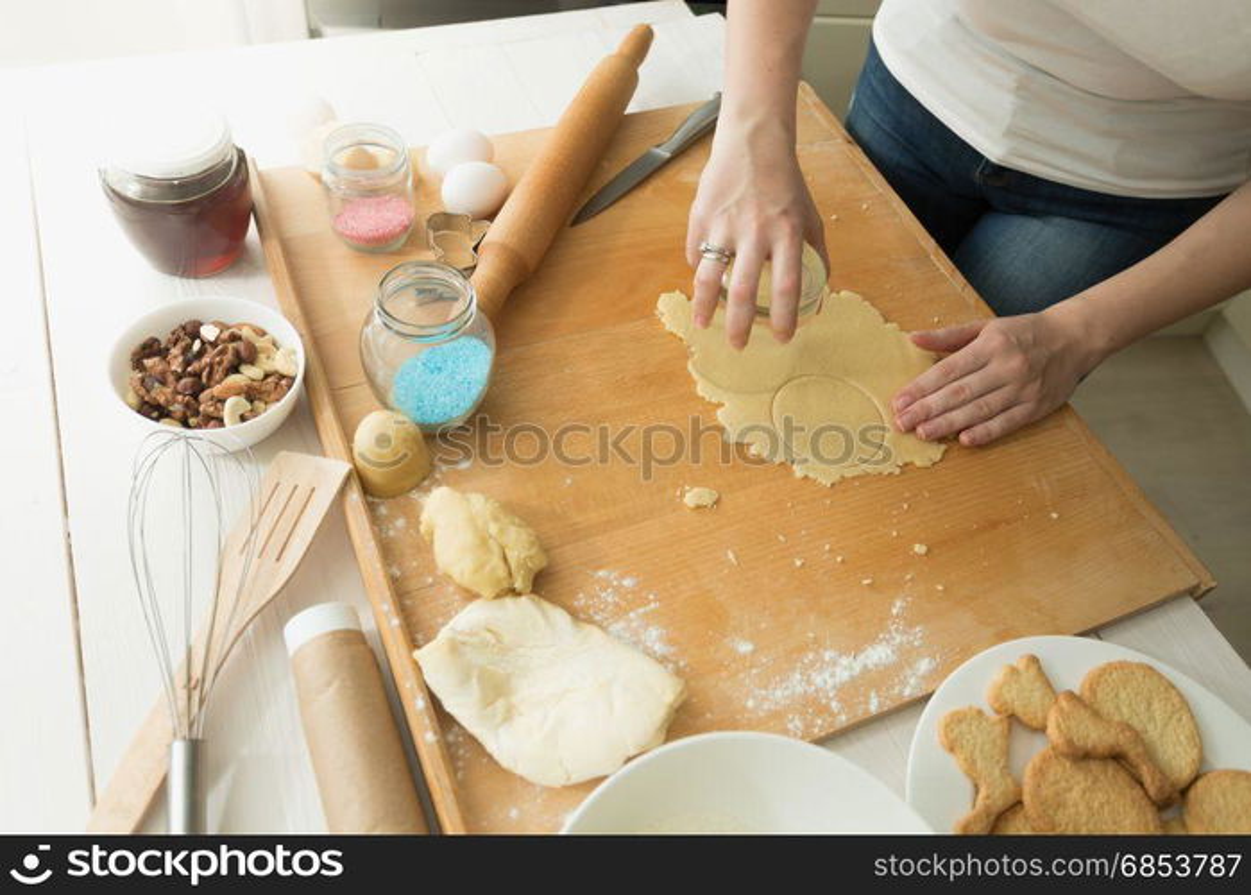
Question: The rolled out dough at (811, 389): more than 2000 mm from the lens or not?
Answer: Nope

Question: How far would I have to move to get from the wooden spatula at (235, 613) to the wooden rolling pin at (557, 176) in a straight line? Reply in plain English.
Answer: The distance of the wooden spatula at (235, 613) from the wooden rolling pin at (557, 176) is about 363 mm.

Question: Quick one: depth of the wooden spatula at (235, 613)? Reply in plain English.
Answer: Measured from the camera, the wooden spatula at (235, 613) is 702 mm away.

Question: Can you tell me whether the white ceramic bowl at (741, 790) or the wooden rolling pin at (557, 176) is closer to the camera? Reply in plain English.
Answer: Depth-wise, of the white ceramic bowl at (741, 790) and the wooden rolling pin at (557, 176), the nearer is the white ceramic bowl.

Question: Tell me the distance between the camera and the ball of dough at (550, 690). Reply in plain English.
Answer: From the lens, the ball of dough at (550, 690) is about 686 mm away.

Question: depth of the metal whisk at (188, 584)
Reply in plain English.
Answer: The metal whisk at (188, 584) lies at roughly 718 mm from the camera.

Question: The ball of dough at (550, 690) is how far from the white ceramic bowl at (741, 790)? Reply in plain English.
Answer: distance from the white ceramic bowl at (741, 790) to the ball of dough at (550, 690) is roughly 116 mm

